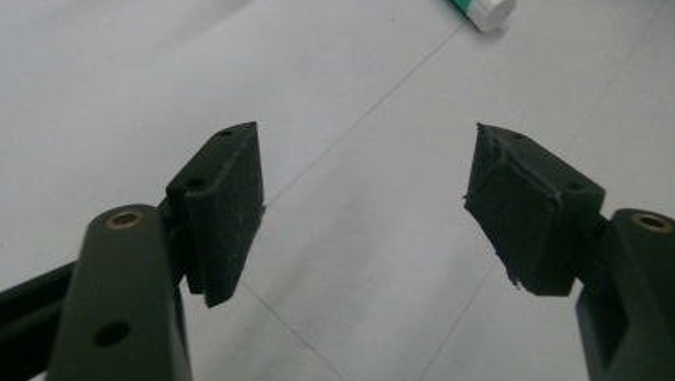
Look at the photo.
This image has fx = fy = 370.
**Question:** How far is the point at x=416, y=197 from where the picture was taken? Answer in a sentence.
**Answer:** Its depth is about 6.8 in.

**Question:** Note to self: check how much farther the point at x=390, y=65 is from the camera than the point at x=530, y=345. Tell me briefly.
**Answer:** 2.3 in farther.

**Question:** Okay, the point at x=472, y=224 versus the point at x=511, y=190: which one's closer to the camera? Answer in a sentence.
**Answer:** The point at x=511, y=190 is closer to the camera.

